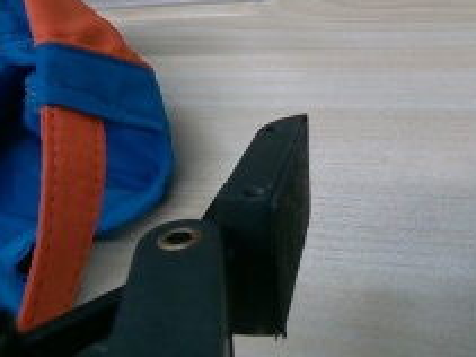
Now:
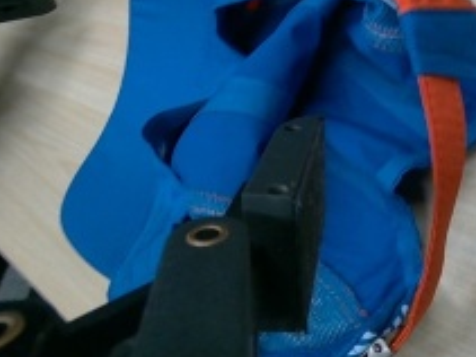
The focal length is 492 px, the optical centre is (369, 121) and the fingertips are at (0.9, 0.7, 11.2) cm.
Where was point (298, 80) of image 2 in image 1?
out of view
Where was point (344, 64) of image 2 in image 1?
[18, 154]
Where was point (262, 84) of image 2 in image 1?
out of view
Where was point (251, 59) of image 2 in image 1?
out of view
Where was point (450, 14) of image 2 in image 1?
[106, 60]
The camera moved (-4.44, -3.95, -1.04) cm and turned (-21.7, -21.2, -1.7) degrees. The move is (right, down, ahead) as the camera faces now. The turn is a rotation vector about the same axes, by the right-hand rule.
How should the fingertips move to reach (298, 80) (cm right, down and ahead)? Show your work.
Same point in image 1: out of view, so can't triangulate
Depth ≈ 19.0 cm
Right of the camera = (x - centre x) · depth / focal length = (298 - 369) · 19.0 / 492 = -2.7 cm
Down from the camera = (y - centre y) · depth / focal length = (80 - 121) · 19.0 / 492 = -1.6 cm
From the fingertips = (right, down, depth) - fingertips = (-2.7, -1.6, 19.0) - (0.9, 0.7, 11.2) = (-3.6, -2.3, 7.8) cm
Is that point where the fingertips would close? no
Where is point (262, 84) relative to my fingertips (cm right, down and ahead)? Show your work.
Same point in image 1: out of view, so can't triangulate
Depth ≈ 17.9 cm
Right of the camera = (x - centre x) · depth / focal length = (262 - 369) · 17.9 / 492 = -3.9 cm
Down from the camera = (y - centre y) · depth / focal length = (84 - 121) · 17.9 / 492 = -1.3 cm
From the fingertips = (right, down, depth) - fingertips = (-3.9, -1.3, 17.9) - (0.9, 0.7, 11.2) = (-4.8, -2.0, 6.7) cm
Is that point where the fingertips would close? no
